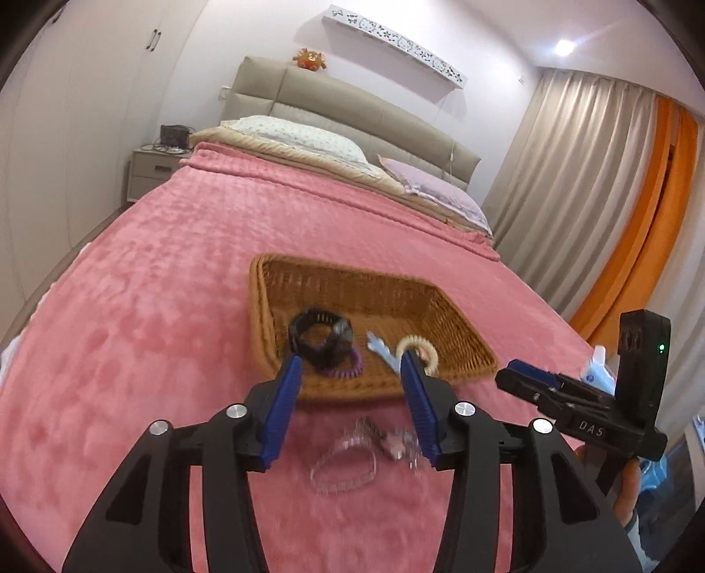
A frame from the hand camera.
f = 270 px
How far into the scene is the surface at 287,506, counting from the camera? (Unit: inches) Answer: 5.6 inches
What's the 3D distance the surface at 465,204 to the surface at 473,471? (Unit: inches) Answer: 65.4 inches
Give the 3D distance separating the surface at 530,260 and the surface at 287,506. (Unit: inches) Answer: 88.3 inches
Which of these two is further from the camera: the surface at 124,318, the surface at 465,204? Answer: the surface at 465,204
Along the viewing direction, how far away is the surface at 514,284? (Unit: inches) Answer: 43.7 inches
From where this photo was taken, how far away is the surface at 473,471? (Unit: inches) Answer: 2.0 inches
